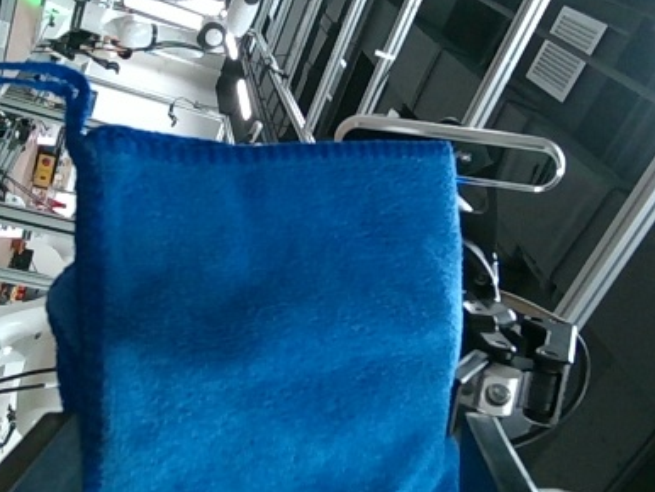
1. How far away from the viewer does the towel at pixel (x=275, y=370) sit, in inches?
6.8 in
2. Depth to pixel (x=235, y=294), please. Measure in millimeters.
169 mm
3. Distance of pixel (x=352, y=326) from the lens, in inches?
7.3 in
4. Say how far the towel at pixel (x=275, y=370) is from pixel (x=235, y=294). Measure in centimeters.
2.3 cm
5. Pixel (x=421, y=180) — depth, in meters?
0.200 m
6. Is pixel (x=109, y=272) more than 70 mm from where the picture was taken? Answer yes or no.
yes
